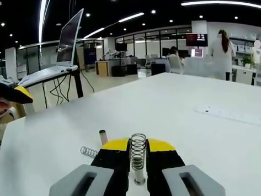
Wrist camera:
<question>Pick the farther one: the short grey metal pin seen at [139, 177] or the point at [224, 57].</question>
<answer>Looks like the point at [224, 57].</answer>
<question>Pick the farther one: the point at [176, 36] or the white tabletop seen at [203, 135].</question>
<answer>Looks like the point at [176, 36].</answer>
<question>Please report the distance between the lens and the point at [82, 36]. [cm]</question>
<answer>502.8 centimetres.</answer>
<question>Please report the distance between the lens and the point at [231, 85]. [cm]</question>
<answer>It's roughly 56.1 centimetres from the lens.</answer>
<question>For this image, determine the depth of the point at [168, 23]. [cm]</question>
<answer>489.1 centimetres, roughly.</answer>
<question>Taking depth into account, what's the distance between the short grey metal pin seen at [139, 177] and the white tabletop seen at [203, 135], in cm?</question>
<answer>The distance is about 17.9 centimetres.</answer>
